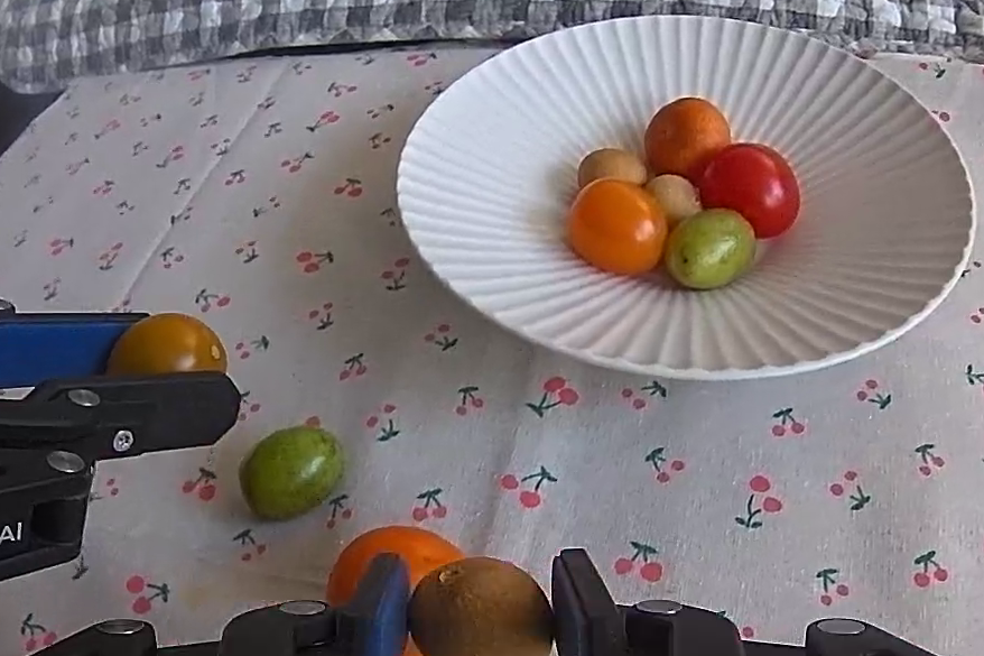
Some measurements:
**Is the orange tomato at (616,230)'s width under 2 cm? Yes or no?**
No.

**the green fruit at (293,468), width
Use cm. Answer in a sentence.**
To grasp the green fruit at (293,468), the gripper must open about 4 cm.

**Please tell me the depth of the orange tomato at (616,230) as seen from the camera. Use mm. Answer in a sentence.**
The distance from the camera to the orange tomato at (616,230) is 287 mm.

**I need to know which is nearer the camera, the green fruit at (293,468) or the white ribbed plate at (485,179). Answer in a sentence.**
The green fruit at (293,468) and the white ribbed plate at (485,179) differ in depth, and the closer of them is the green fruit.

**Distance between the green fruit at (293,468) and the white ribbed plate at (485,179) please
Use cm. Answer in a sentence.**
As the crow flies, the green fruit at (293,468) to the white ribbed plate at (485,179) is 14 cm.

